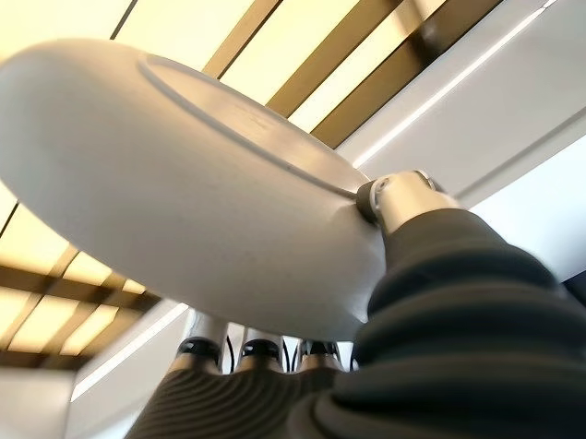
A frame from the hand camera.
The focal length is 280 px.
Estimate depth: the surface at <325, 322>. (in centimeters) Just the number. 9.1
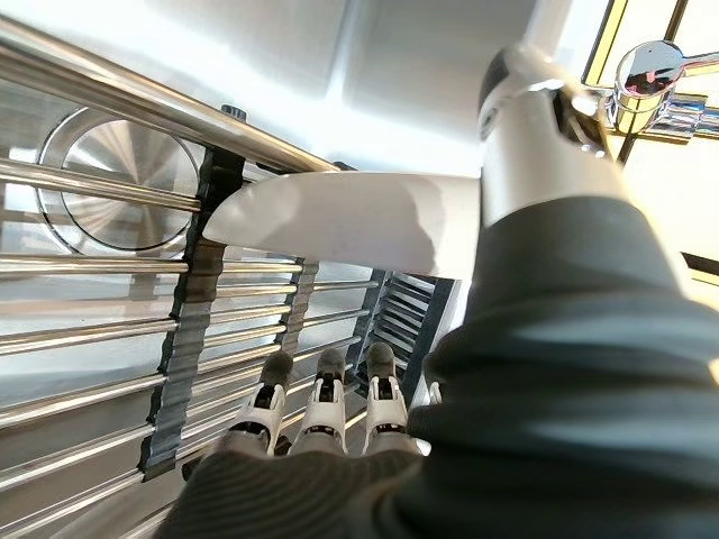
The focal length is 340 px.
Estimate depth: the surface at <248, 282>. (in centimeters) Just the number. 22.0
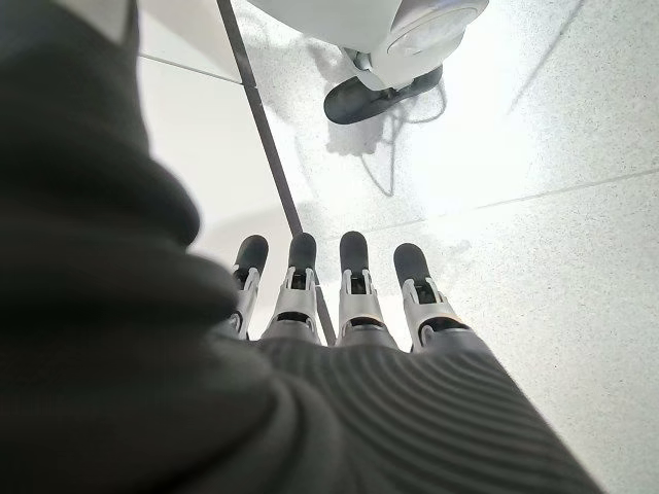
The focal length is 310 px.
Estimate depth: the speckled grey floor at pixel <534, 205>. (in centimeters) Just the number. 49.3
